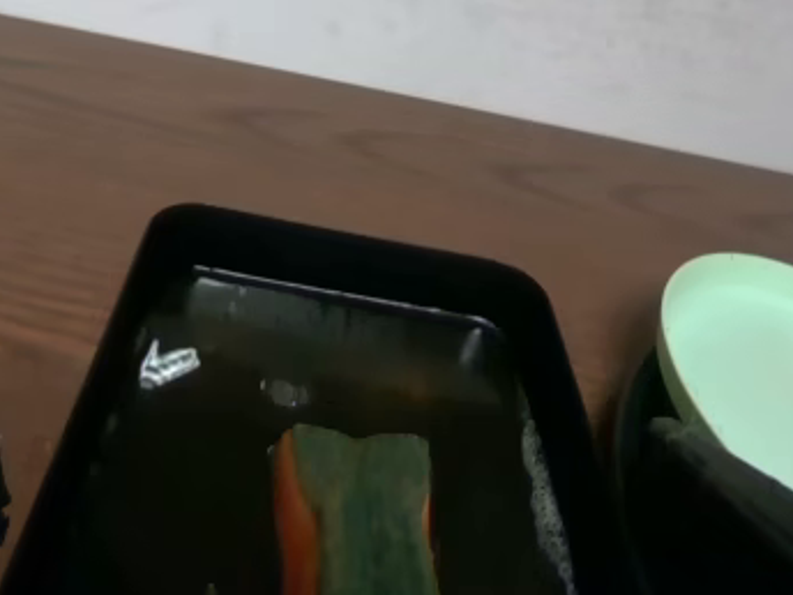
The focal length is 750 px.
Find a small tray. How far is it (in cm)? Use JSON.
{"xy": [289, 324], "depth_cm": 35.2}
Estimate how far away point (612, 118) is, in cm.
62.0
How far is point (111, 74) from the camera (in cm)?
53.9
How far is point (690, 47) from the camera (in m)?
0.59
